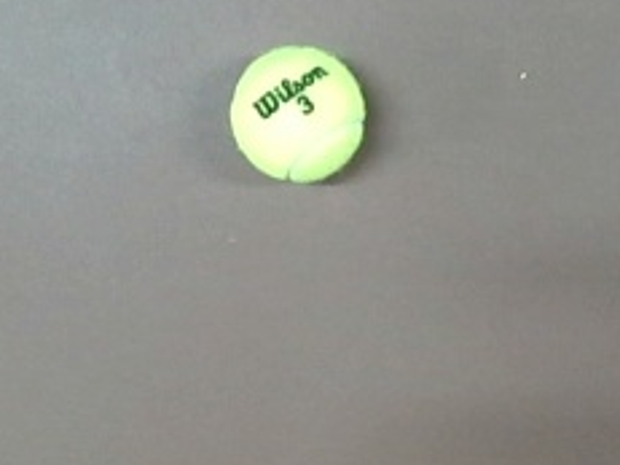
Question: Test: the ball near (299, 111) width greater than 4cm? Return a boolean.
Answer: true

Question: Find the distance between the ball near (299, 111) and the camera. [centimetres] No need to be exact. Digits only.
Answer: 52

